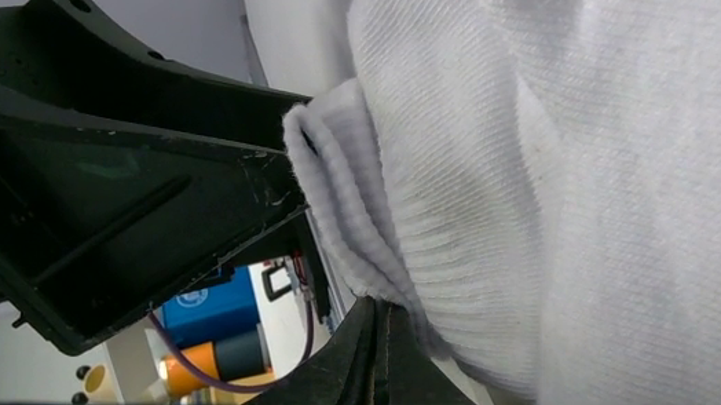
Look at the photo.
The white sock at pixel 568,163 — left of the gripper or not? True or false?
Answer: False
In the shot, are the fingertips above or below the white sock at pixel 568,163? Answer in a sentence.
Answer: The fingertips appear below the white sock at pixel 568,163 in the shot.
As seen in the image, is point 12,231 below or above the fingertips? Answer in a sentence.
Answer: Point 12,231 appears above the fingertips in the image.
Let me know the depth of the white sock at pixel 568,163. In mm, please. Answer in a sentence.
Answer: I'd say 77 mm.
